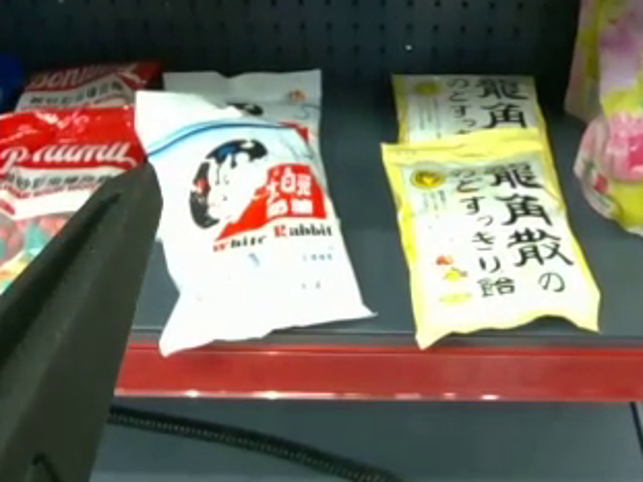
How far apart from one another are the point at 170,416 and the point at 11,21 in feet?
1.52

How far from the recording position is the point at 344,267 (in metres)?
0.46

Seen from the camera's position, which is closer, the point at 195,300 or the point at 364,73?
the point at 195,300

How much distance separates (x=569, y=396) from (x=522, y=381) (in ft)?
0.12

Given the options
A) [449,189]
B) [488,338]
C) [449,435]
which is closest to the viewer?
[488,338]

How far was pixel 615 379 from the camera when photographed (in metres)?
0.45

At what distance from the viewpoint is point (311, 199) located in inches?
18.73

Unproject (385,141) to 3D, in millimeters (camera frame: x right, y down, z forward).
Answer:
(56, -85, 581)

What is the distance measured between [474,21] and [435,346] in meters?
0.30

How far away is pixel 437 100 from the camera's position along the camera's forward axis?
588 mm

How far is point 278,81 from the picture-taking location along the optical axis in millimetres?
609

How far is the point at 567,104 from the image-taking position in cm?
59.5

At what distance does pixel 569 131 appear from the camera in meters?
0.58

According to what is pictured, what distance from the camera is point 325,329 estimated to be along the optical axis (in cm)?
45.5

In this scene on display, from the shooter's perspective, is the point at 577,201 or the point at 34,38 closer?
the point at 577,201

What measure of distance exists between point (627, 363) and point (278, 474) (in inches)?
18.04

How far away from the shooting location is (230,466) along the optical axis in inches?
31.02

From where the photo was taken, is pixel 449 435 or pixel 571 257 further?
pixel 449 435

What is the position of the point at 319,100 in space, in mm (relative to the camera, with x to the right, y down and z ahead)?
(-1, -127, 617)

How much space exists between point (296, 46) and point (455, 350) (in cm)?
32.5

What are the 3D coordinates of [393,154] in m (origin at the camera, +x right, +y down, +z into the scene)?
(0.060, -0.070, 0.547)

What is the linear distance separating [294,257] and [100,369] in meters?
0.35

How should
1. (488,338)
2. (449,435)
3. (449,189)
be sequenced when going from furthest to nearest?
1. (449,435)
2. (449,189)
3. (488,338)
